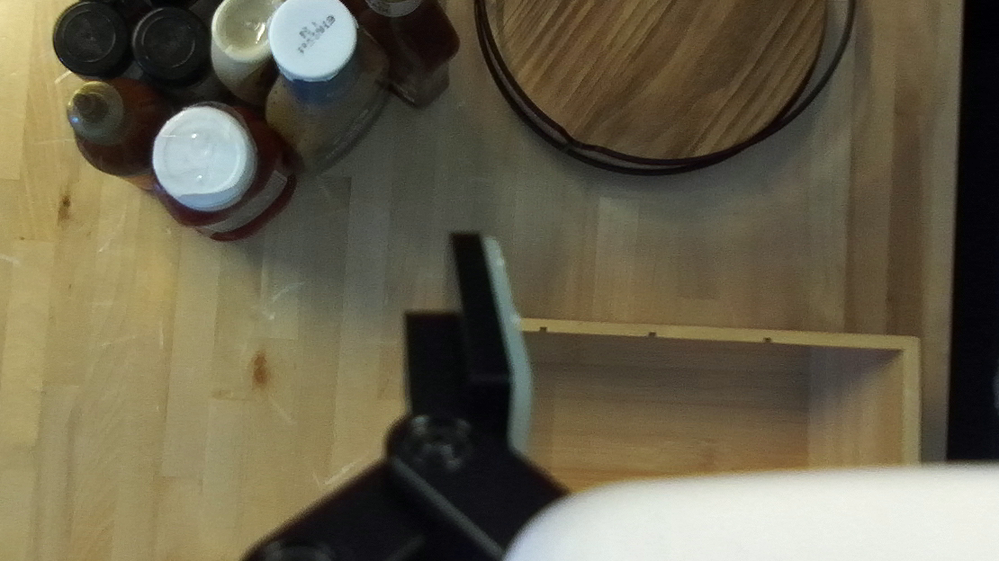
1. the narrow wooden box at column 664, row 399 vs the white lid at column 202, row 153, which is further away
The narrow wooden box is further away.
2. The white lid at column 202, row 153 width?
Something like 54 mm.
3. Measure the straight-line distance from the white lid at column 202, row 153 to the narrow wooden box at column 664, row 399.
I'd say 346 mm.
